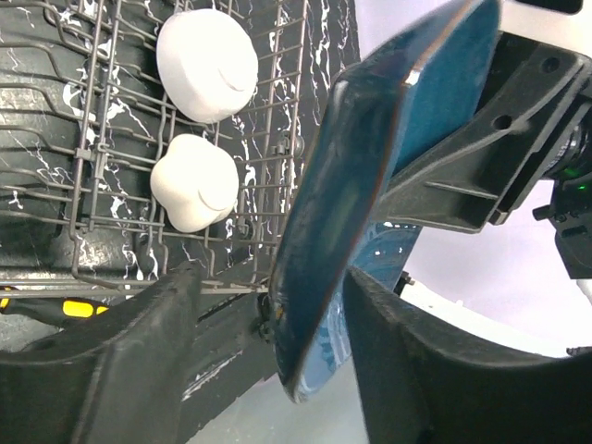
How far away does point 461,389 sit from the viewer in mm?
62

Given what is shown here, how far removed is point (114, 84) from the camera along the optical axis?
343 mm

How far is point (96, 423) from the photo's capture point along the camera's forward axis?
0.06m

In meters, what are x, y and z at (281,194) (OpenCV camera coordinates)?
(-0.020, -0.037, 0.546)

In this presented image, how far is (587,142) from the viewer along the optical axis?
26.1cm

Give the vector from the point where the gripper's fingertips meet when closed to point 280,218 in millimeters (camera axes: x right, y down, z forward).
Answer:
(-11, -24, 399)

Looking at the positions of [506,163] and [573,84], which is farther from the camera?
[506,163]

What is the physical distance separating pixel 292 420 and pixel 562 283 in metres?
0.47

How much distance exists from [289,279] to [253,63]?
33.6 centimetres

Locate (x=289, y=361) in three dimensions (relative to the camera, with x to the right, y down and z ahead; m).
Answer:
(-0.002, 0.047, 0.134)

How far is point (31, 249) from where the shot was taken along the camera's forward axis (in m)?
0.30

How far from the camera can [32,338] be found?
0.30 m

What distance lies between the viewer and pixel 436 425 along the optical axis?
0.07 metres

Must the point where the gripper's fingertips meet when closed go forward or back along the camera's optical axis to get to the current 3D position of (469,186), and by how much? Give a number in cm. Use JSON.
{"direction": "forward", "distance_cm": 7.3}

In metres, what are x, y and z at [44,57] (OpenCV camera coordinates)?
(-0.197, -0.129, 0.302)

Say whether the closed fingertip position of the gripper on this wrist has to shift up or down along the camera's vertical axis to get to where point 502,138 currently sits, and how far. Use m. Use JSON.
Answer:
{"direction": "up", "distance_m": 0.063}

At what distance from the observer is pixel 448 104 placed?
0.17 metres

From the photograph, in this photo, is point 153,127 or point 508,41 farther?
point 153,127

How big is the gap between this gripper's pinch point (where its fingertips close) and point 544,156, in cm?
16.9

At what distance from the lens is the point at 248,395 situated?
504 mm

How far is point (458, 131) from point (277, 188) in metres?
0.35

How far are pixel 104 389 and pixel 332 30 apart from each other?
669 mm

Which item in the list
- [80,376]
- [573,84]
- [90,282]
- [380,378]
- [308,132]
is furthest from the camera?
[308,132]

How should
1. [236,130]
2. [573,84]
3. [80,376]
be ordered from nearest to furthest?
1. [80,376]
2. [573,84]
3. [236,130]

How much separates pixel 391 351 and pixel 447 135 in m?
0.14

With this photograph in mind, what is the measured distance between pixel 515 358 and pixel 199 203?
0.34 meters

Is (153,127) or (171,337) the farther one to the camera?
(153,127)
